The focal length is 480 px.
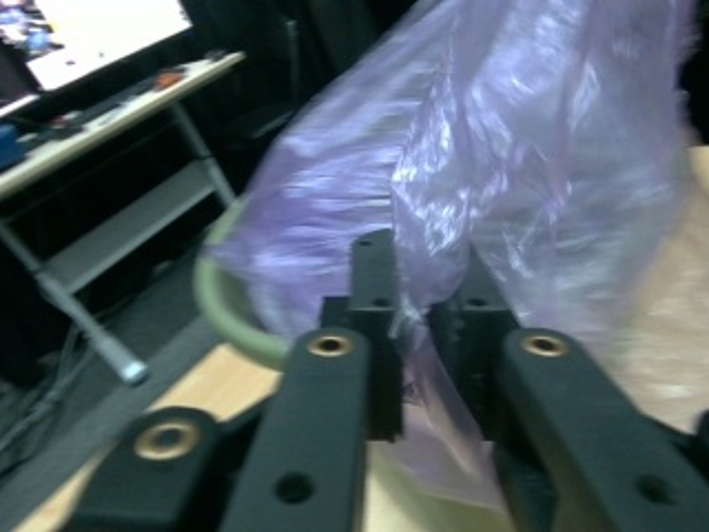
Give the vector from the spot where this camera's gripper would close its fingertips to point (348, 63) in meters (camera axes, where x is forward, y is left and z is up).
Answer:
(1.356, 0.029, 0.622)

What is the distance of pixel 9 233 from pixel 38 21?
698 mm

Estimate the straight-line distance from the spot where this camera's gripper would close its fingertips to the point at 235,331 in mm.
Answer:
93

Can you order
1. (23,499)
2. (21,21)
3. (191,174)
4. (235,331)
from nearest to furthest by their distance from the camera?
(235,331) < (23,499) < (21,21) < (191,174)

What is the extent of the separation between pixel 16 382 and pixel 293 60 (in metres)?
1.62

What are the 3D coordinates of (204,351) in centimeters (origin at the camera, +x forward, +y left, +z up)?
(164.0, 50.3, -28.8)

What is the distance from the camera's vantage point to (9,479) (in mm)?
1465

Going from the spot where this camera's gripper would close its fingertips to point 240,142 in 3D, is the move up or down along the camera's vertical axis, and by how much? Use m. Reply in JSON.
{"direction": "up", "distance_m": 0.498}

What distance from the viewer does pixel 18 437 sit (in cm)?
160.9

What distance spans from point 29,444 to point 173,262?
0.92 m

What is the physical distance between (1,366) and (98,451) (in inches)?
24.53

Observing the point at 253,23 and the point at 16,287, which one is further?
the point at 253,23

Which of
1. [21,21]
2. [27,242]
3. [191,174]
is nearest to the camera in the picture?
[21,21]

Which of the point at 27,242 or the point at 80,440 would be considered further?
the point at 27,242

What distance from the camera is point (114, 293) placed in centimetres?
204.6

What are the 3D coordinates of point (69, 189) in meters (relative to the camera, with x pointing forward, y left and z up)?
(1.825, 1.064, 0.287)

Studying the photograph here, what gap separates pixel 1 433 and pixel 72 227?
0.75 meters

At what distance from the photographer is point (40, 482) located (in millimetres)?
1409

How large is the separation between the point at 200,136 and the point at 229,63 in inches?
22.87

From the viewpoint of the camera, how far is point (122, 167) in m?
1.95

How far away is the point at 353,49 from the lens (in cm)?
144.9

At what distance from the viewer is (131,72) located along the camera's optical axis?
1.87 meters

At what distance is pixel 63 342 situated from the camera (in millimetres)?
1905

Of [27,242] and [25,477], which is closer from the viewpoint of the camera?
[25,477]

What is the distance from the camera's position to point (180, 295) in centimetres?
198.1

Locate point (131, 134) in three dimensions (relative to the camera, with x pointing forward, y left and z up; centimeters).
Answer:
(194.5, 88.8, 52.8)
